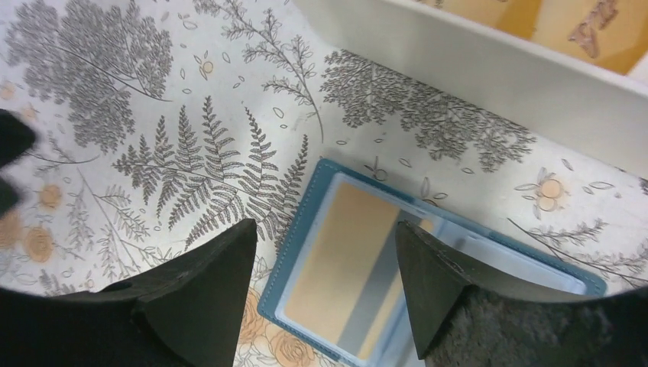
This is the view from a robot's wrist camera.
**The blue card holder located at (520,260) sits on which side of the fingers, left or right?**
right

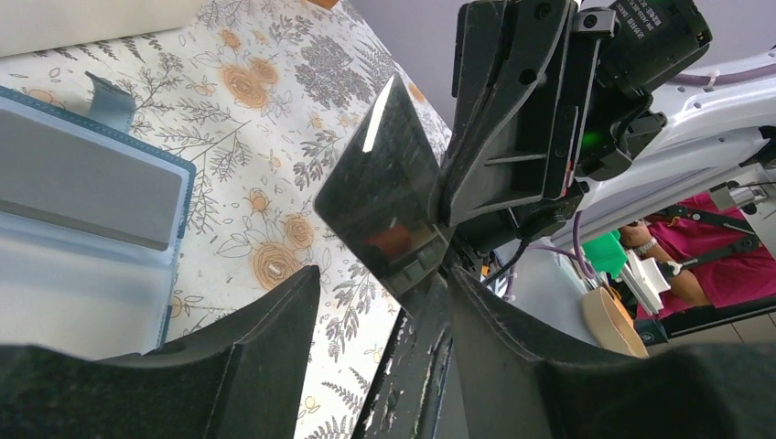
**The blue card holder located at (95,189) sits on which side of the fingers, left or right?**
left

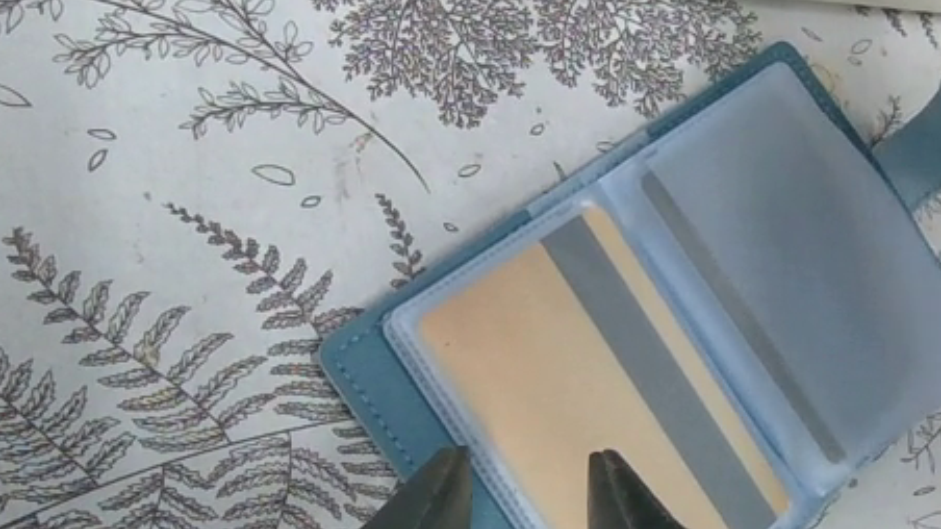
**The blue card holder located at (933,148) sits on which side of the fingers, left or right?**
right

